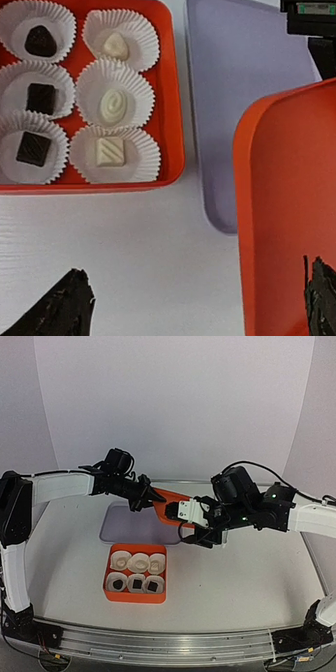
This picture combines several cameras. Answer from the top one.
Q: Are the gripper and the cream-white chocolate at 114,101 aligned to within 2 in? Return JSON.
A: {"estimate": false}
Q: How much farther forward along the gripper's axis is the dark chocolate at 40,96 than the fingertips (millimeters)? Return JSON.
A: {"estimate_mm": 203}
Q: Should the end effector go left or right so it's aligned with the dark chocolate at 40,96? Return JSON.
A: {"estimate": "left"}
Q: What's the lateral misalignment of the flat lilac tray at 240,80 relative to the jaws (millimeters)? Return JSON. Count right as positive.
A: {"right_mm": 56}
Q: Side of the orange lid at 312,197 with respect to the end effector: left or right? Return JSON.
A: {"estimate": "right"}
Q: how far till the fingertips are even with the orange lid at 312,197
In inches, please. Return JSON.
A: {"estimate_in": 2.9}
